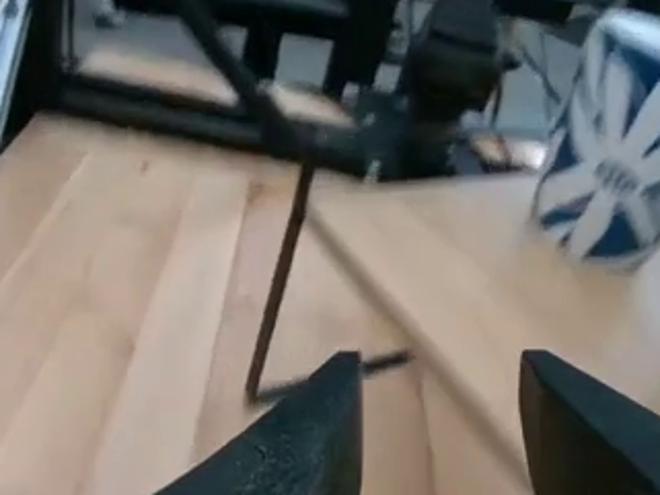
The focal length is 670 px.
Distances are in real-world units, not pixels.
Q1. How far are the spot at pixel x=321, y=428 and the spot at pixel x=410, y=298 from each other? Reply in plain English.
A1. Approximately 20.0 cm.

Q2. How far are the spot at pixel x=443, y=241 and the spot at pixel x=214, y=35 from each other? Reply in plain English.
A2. Approximately 35.3 cm.

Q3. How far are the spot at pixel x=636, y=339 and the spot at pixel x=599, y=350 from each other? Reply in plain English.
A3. Approximately 2.5 cm.

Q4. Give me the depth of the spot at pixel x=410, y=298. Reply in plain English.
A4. Estimated at 27.4 cm.

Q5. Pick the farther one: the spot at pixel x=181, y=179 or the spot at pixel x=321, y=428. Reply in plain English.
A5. The spot at pixel x=181, y=179, by depth.

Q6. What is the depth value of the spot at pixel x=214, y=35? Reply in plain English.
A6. I'd estimate 58.2 cm.

